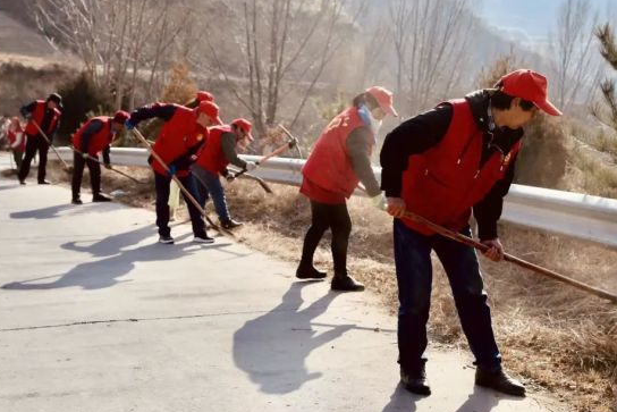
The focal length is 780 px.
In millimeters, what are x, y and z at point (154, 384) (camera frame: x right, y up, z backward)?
(-746, -864, -3796)

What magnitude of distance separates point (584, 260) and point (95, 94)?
21.1 meters

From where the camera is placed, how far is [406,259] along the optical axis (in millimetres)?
3978

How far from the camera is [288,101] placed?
36674mm

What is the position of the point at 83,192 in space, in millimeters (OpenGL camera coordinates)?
(-3834, 231, -13386)

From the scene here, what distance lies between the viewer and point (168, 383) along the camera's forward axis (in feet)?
12.5

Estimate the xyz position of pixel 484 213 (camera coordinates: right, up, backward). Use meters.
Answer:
(0.95, -0.04, -4.18)

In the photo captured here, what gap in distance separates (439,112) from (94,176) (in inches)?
358

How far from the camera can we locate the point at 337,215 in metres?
6.20

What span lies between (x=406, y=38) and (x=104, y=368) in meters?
26.0

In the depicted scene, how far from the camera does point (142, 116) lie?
27.0 ft

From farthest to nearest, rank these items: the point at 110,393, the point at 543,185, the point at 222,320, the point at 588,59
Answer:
the point at 588,59 > the point at 543,185 > the point at 222,320 > the point at 110,393

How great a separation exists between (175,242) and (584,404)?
5384 millimetres

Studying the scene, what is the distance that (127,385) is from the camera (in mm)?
3766

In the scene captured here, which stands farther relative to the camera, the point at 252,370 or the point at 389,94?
the point at 389,94

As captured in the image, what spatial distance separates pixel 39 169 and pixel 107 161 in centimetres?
253

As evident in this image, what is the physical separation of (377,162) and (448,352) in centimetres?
735

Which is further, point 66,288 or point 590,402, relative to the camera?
point 66,288

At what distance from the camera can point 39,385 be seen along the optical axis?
3720 mm

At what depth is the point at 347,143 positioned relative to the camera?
574 centimetres

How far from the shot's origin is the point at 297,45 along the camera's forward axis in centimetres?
2453

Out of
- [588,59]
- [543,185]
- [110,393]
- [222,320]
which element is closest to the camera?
[110,393]
